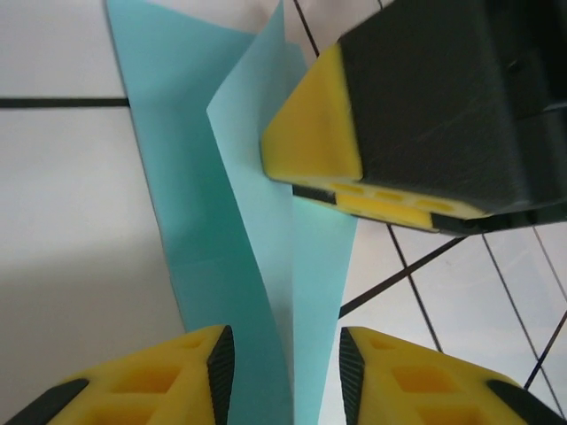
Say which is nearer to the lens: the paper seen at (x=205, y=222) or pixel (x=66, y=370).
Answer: Pixel (x=66, y=370) sits closer.
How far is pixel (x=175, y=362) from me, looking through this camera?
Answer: Looks like 7.2 cm.
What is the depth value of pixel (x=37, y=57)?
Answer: About 10.8 cm from the camera.
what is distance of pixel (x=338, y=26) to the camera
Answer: Approximately 22.0 cm.
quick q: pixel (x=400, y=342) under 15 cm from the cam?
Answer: yes
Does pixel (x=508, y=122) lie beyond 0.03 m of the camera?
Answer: yes
